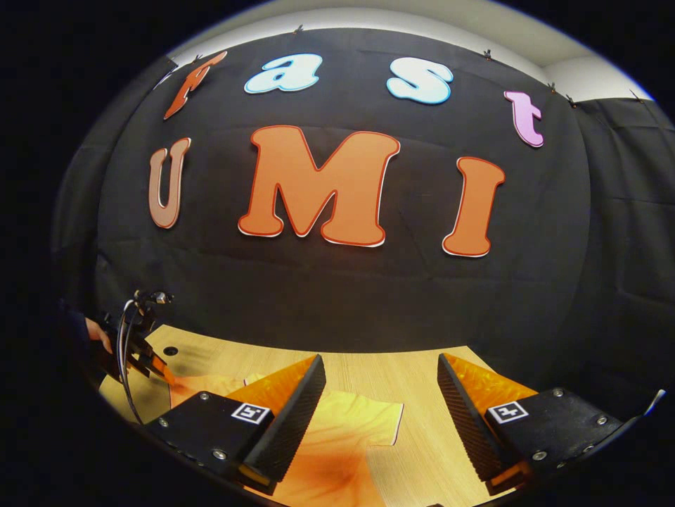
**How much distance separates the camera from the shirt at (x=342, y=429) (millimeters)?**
308 mm

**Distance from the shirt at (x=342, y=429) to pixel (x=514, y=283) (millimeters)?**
677 mm

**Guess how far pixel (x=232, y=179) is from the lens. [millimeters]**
473 mm

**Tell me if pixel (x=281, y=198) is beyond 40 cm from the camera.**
yes

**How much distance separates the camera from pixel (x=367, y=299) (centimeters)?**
55.7 cm

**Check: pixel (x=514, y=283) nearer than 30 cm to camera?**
no

